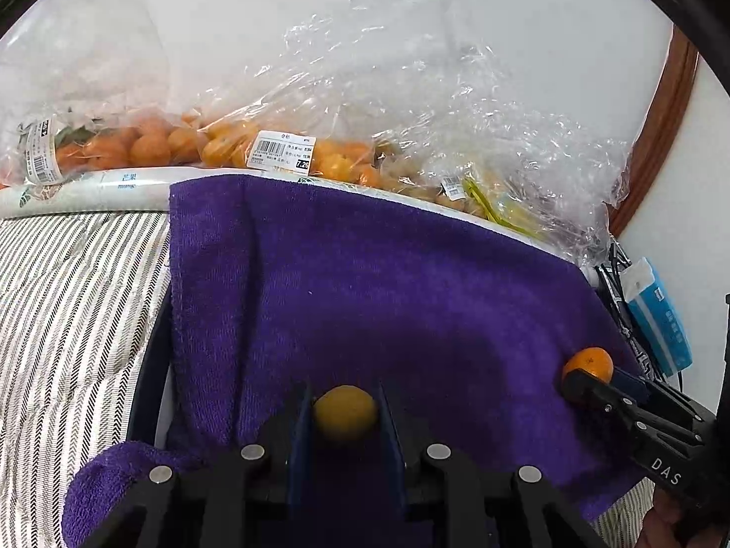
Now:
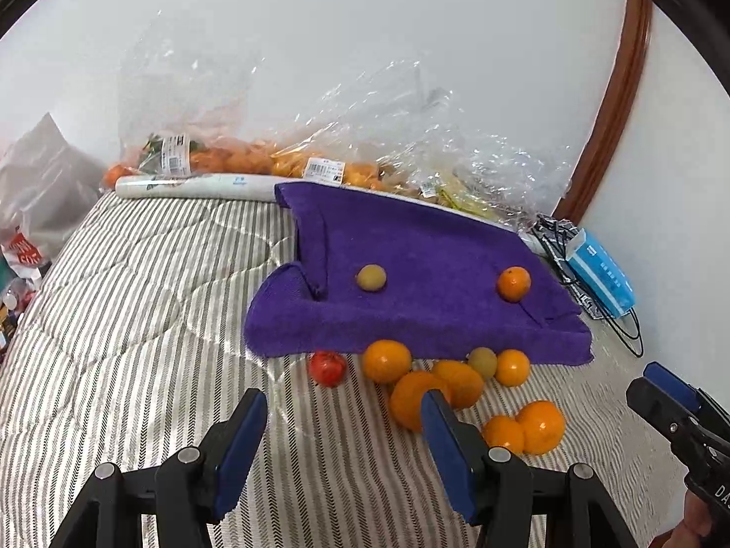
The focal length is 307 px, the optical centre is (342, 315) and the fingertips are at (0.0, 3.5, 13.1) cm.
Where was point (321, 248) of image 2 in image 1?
[234, 333]
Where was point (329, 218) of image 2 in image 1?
[270, 245]
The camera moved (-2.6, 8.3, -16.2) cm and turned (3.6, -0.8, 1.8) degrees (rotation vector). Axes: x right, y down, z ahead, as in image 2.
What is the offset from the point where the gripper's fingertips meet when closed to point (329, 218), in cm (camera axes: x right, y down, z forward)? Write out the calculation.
Same point in image 1: (270, 245)
Lens distortion: small
Corrected for the turn = (270, 245) rotated by (-3.6, 0.8, -1.8) degrees = (274, 267)
Parallax in x = 274 - 329 = -55 px
Pixels from centre = 274 - 342 = -68 px
Depth = (focal length · move right - pixels from centre · move ahead) / parallax = (307 · (-2.6) - (-68) · (-16.2)) / (-55) = (-798.2 - 1101.6) / (-55) = -1899.8 / (-55) = 34.5 cm
Right of the camera ≈ -1.4 cm
Down from the camera ≈ -11.3 cm
Offset = (right, down, depth) - fingertips = (-1.4, -11.3, 34.5) - (0.0, 3.5, 13.1) = (-1.4, -14.8, 21.4) cm
Is that point where the fingertips would close? no
